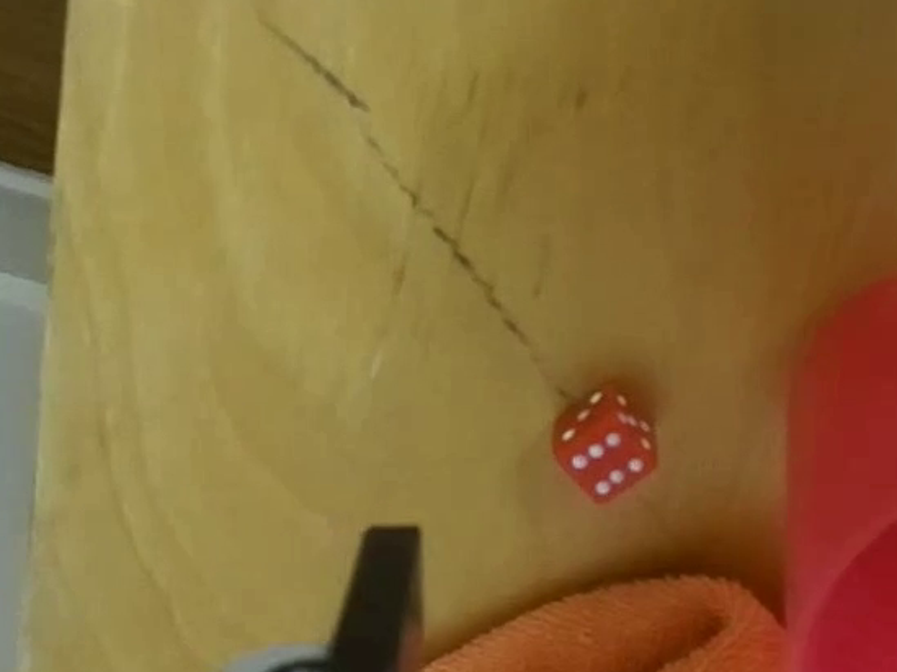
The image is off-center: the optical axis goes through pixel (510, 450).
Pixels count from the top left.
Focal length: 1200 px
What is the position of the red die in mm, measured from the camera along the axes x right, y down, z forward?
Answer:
(18, 0, 228)
